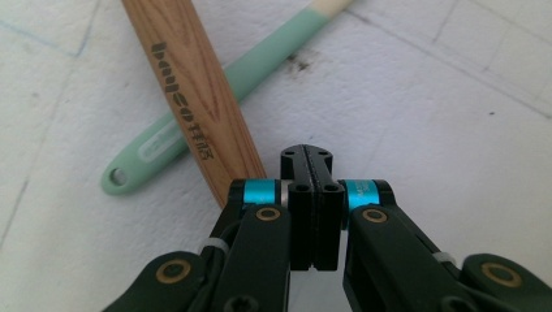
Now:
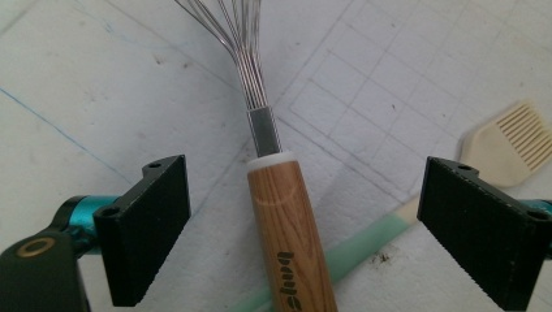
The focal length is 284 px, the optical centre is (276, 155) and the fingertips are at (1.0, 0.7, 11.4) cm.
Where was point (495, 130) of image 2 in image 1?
out of view
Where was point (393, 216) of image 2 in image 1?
[307, 12]
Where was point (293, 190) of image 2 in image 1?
out of view
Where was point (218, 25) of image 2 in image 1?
out of view
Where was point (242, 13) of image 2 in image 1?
out of view
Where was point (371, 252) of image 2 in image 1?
[283, 58]
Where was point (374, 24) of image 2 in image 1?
out of view
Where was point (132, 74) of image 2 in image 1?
out of view
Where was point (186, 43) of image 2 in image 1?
out of view
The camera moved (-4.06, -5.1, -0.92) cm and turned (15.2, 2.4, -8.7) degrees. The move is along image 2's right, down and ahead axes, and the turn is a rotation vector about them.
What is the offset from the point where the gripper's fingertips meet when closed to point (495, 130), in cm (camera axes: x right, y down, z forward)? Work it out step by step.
Same point in image 1: out of view, so can't triangulate
Depth by eye ~ 13.9 cm
Right of the camera ~ 10.9 cm
Down from the camera ~ -1.3 cm
Offset = (right, down, depth) - fingertips = (10.9, -1.3, 13.9) - (1.0, 0.7, 11.4) = (9.9, -2.0, 2.5) cm
Between the fingers? no
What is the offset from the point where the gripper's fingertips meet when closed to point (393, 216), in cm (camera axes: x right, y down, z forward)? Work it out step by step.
Same point in image 1: (307, 12)
Lens distortion: small
Corrected for the turn = (307, 12) rotated by (-15.2, -2.4, 8.7) degrees = (307, 102)
Shift in y = 102 - 216 = -114 px
Pixels from centre = 102 - 155 = -53 px
Depth = (focal length * move down - pixels from centre * move ahead) / shift = (284 * (-5.1) - (-53) * (-0.92)) / (-114) = (-1448.4 - 48.76) / (-114) = -1497.16 / (-114) = 13.1 cm
Right of the camera = (x - centre x) * depth / focal length = (393 - 276) * 13.1 / 284 = 5.4 cm
Down from the camera = (y - centre y) * depth / focal length = (216 - 155) * 13.1 / 284 = 2.8 cm
Offset = (right, down, depth) - fingertips = (5.4, 2.8, 13.1) - (1.0, 0.7, 11.4) = (4.4, 2.1, 1.7) cm
Between the fingers? no
